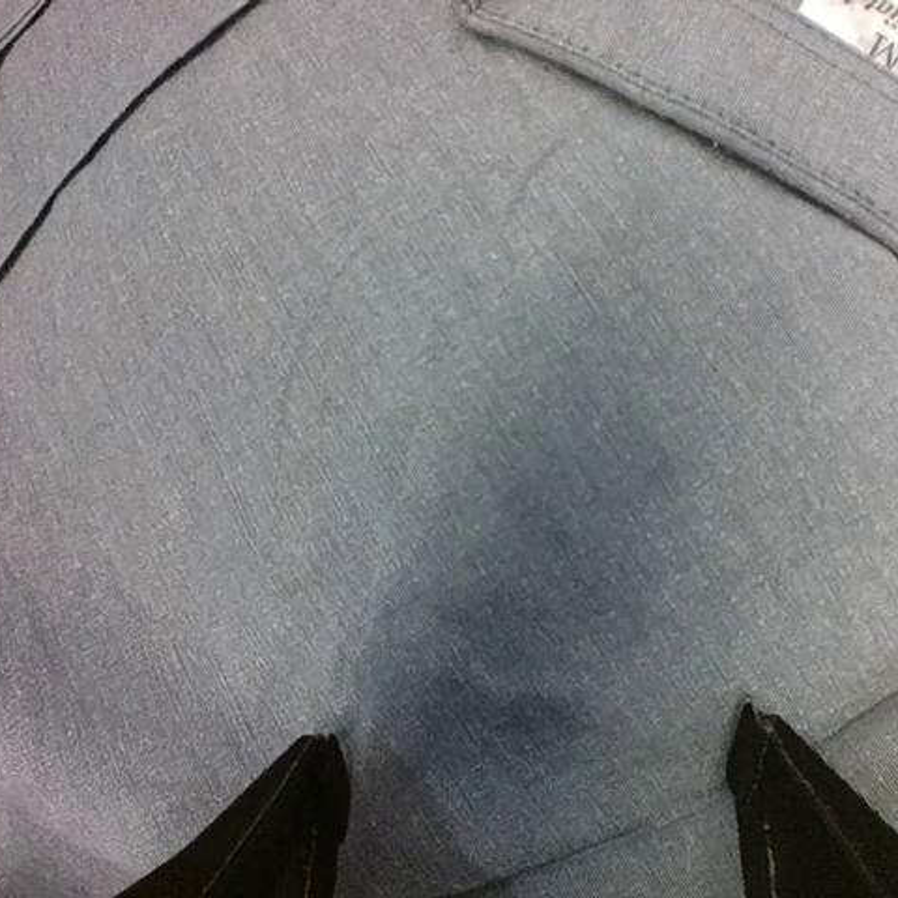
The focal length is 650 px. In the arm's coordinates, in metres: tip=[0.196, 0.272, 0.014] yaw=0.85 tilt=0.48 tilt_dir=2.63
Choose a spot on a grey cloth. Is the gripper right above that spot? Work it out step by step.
Grey cloth: pixel (506, 375)
Where the gripper would land: (536, 758)
Offset right in the image ≈ -0.004 m
Offset up in the image ≈ 0.063 m
Image right, in the arm's axes = (cos(yaw), sin(yaw)) = (cos(0.85), sin(0.85)) = (0.660, 0.751)
Image up, in the arm's axes = (-sin(yaw), cos(yaw)) = (-0.751, 0.660)
Move = offset right · image right + offset up · image up = -0.004 · (0.660, 0.751) + 0.063 · (-0.751, 0.660) = (-0.050, 0.039) m
New position = tip + move = (0.196, 0.272) + (-0.050, 0.039) = (0.146, 0.311) m
Distance to move = √((-0.050)² + 0.039²) = 0.063 m
Lined up (within 0.02 m)? 0.063 ≥ 0.02, so no
